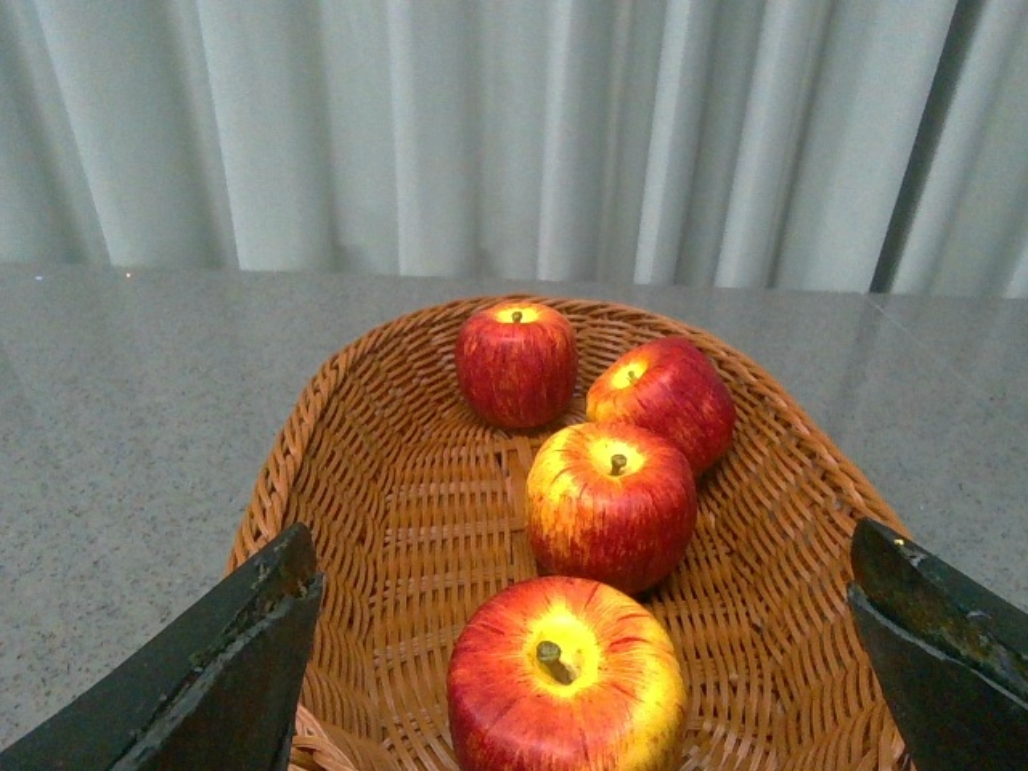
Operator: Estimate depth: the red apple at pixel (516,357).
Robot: 34.0 cm
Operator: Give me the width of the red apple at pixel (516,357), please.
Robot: 6.7 cm
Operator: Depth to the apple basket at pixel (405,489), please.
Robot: 33.6 cm
